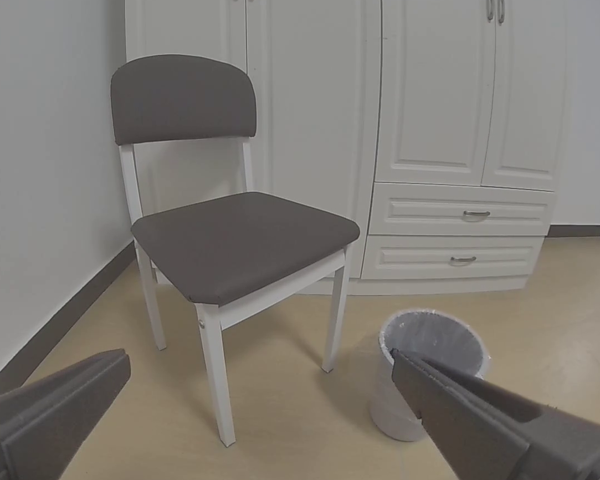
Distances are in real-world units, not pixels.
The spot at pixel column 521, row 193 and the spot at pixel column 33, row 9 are 172.8 centimeters apart.
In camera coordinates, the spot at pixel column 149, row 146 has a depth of 82.9 centimeters.
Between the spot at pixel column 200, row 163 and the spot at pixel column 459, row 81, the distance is 87.2 centimeters.
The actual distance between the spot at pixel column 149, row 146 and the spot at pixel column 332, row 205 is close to 63.5 centimeters.
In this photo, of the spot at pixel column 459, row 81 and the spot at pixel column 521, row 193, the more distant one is the spot at pixel column 521, row 193.
